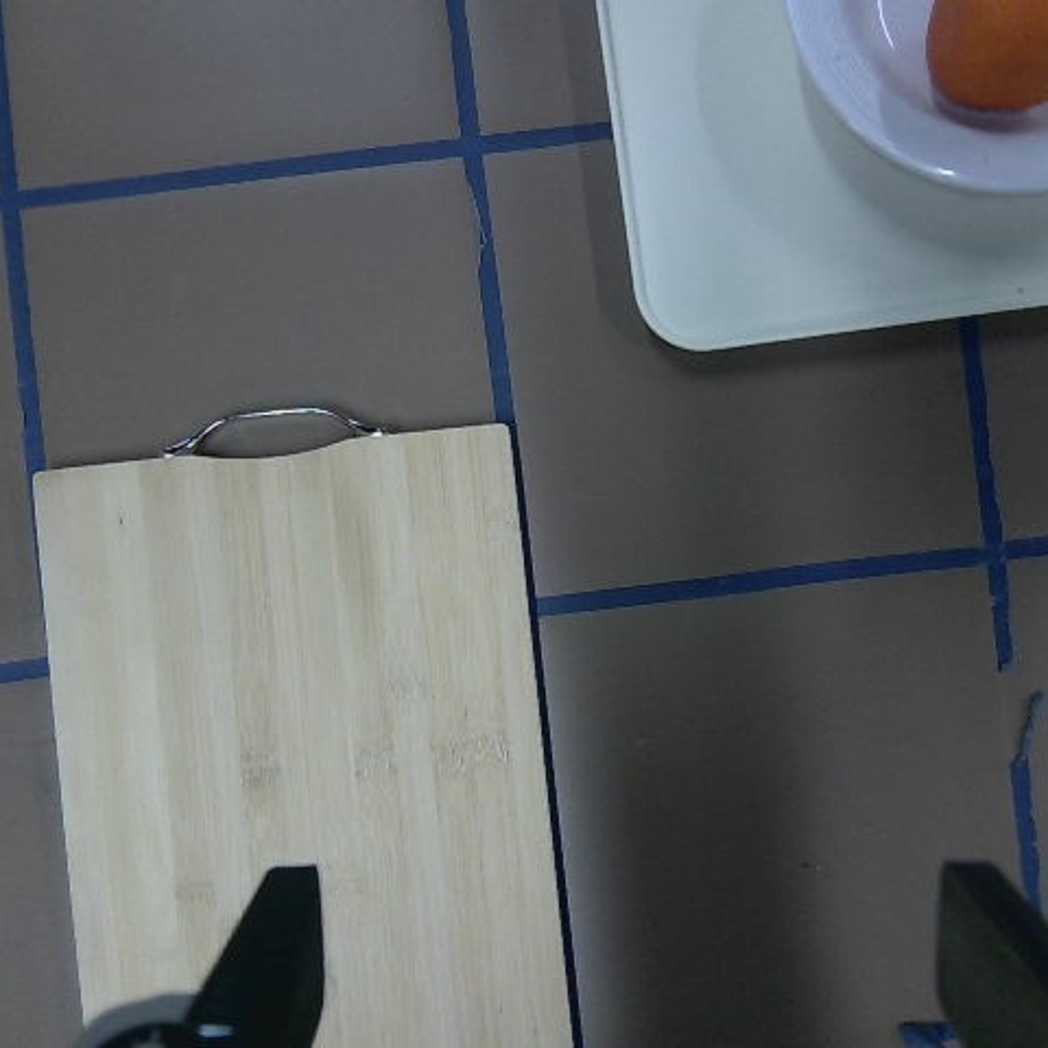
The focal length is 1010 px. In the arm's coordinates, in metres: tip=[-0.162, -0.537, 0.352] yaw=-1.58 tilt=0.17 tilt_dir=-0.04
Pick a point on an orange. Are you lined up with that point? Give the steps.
Orange: at (996, 53)
Spot straight below the gripper: (572, 682)
Gap right in the image ≈ 0.194 m
Gap up in the image ≈ 0.282 m
Image right, in the arm's axes = (cos(yaw), sin(yaw)) = (cos(-1.58), sin(-1.58)) = (-0.009, -1.000)
Image up, in the arm's axes = (-sin(yaw), cos(yaw)) = (1.000, -0.009)
Move = gap right × image right + gap up × image up = 0.194 × (-0.009, -1.000) + 0.282 × (1.000, -0.009) = (0.280, -0.197) m
New position = tip + move = (-0.162, -0.537) + (0.280, -0.197) = (0.118, -0.734) m
Length of the move = √(0.280² + (-0.197)²) = 0.342 m
Lined up (within 0.02 m)? 0.342 ≥ 0.02, so no
